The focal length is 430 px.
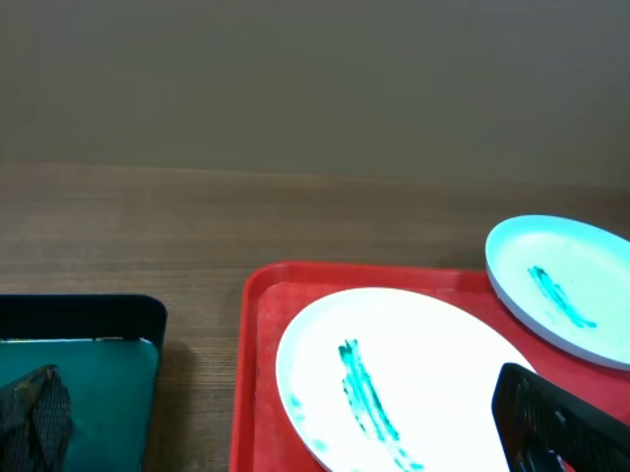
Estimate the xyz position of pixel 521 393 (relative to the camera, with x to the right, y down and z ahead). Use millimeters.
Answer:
(41, 32, 88)

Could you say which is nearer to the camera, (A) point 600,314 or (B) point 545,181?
(A) point 600,314

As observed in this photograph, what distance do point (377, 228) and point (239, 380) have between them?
282 mm

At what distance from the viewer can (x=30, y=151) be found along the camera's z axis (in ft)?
1.788

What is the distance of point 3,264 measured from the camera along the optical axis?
0.374 meters

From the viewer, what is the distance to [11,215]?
44.3 centimetres

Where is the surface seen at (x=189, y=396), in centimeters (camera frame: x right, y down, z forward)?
(-8.6, 11.0, 28.3)

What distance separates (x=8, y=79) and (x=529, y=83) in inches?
26.82

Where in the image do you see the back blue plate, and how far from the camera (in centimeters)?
[597,289], 42.8 centimeters

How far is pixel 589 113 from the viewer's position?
2.119 ft

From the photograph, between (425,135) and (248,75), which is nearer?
(248,75)

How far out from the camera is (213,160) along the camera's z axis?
0.594 meters

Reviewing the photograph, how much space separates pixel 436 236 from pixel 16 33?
21.65 inches

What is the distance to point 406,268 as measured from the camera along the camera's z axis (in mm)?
420

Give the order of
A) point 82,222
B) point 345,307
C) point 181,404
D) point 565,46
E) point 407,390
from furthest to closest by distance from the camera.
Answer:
1. point 565,46
2. point 82,222
3. point 345,307
4. point 407,390
5. point 181,404

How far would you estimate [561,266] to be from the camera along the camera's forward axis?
44.7cm

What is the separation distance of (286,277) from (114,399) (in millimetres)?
182

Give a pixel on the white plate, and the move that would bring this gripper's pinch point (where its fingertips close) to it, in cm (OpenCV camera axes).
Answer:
[427, 374], offset (9.2, 7.0, 23.1)

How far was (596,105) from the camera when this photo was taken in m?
0.641
